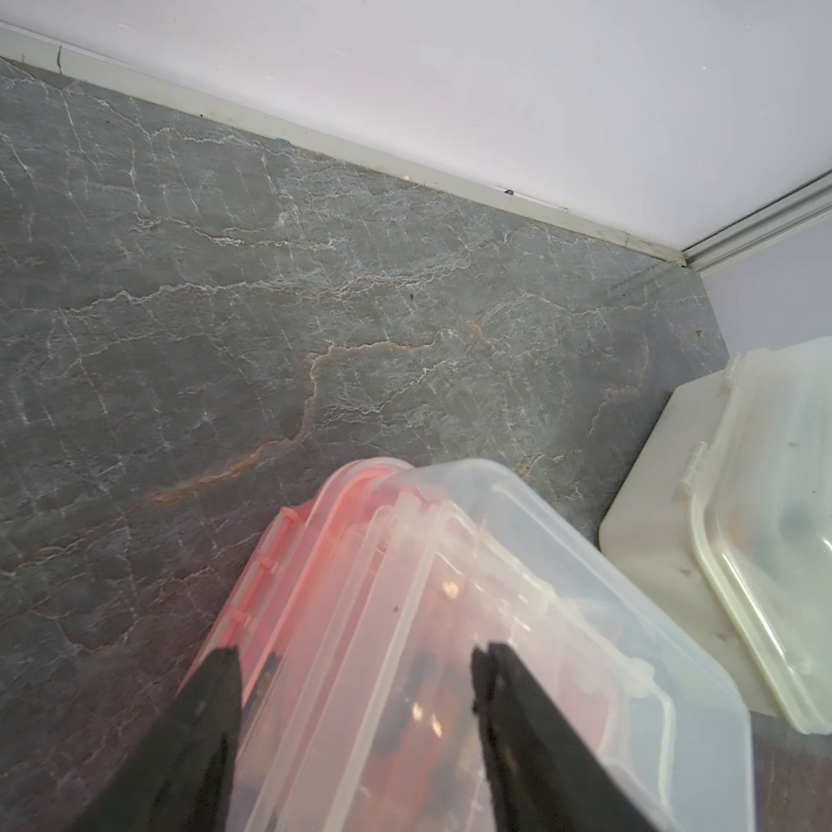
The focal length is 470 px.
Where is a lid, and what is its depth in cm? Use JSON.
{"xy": [803, 495], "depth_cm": 25.3}
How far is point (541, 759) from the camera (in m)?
0.067
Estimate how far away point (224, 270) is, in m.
0.240
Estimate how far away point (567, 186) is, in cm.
45.6
